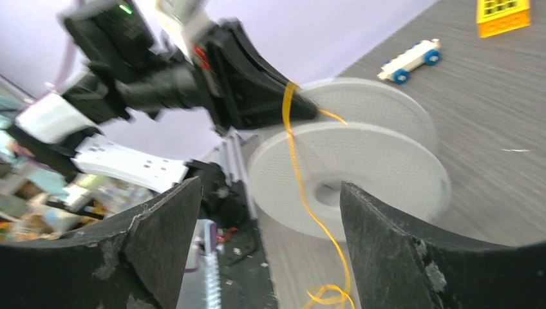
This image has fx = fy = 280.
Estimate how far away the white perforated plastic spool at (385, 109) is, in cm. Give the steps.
True span ~ 13.0 cm
Opposite edges: (311, 83), (434, 127)
Span in pixels = sqrt((434 - 311)**2 + (127 - 83)**2) = 131 px
Depth = focal length * true span / span in pixels = 280 * 13.0 / 131 = 27.8 cm
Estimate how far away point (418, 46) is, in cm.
53.5
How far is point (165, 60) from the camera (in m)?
0.278
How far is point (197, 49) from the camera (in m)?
0.231
